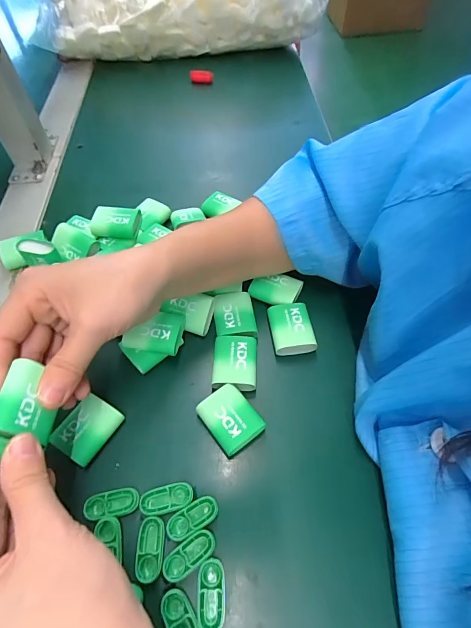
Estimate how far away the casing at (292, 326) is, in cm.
30.4
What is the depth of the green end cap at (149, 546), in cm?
22.2
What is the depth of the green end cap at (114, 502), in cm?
23.4
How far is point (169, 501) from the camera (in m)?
0.233
